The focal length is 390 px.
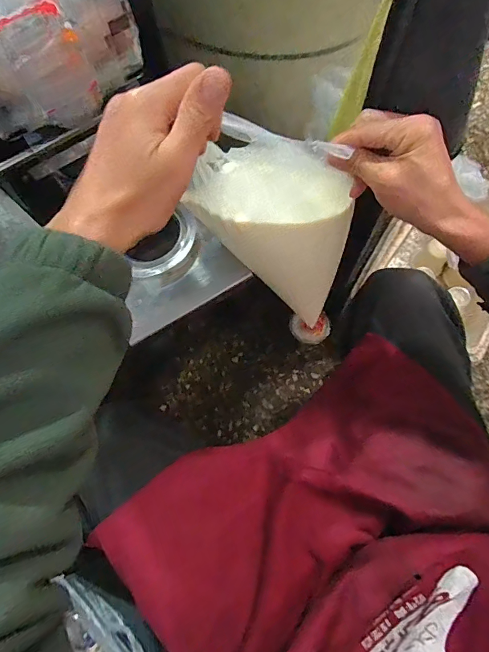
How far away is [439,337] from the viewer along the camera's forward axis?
0.548 m

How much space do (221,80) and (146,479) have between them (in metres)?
0.412

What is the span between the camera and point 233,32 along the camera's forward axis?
0.514m

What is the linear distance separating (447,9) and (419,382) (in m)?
0.405

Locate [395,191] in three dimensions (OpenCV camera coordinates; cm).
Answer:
(13.6, -12.3, 34.1)

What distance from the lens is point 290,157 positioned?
35.7 cm

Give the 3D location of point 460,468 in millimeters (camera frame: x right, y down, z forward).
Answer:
(256, 167, 475)

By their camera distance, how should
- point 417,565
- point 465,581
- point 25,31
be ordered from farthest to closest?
1. point 417,565
2. point 465,581
3. point 25,31

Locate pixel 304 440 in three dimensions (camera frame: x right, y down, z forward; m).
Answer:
(0.082, 0.155, 0.546)

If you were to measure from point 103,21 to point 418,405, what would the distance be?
0.520m

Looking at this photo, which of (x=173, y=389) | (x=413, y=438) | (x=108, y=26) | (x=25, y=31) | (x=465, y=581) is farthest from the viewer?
(x=173, y=389)

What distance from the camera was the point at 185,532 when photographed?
45.1cm

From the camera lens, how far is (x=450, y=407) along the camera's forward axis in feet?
1.669

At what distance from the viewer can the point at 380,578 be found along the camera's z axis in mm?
404

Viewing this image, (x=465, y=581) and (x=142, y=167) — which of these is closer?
(x=142, y=167)

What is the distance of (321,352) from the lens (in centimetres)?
101.3

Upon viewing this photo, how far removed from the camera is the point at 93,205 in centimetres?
24.1

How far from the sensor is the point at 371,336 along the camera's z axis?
54.5cm

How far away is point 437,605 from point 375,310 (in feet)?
1.150

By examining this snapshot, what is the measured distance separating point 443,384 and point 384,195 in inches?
11.89

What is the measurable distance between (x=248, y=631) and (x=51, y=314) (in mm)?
417

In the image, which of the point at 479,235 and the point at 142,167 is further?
the point at 479,235

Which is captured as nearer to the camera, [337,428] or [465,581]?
[465,581]
